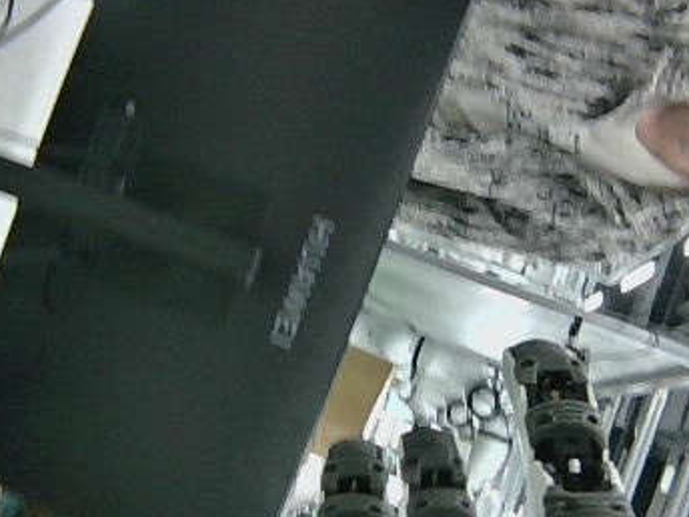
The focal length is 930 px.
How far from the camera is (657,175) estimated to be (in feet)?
4.797

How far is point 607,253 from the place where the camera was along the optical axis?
161.7cm

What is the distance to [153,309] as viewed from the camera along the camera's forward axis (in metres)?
0.782

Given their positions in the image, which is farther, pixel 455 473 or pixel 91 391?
pixel 91 391

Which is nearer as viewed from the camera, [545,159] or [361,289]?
[361,289]

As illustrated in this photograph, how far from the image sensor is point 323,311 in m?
0.749

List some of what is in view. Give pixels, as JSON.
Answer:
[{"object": "monitor", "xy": [199, 277]}]

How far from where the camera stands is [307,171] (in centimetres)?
76.6

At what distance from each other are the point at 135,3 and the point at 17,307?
284mm

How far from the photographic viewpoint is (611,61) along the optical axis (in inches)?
58.29

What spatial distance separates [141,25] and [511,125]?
83.1 cm

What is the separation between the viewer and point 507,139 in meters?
1.538

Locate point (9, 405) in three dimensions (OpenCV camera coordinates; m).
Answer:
(-0.291, 0.128, 0.811)

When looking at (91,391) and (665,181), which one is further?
(665,181)

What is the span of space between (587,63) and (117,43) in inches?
34.87

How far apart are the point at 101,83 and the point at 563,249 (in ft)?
3.311

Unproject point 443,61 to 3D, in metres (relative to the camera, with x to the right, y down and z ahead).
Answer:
(0.080, -0.158, 0.756)

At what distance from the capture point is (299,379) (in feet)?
2.460
